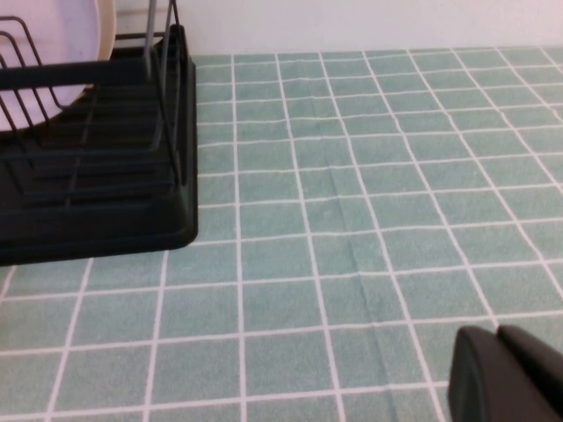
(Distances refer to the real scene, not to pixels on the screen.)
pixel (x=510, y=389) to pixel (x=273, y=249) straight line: 28.8cm
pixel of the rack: (x=106, y=211)
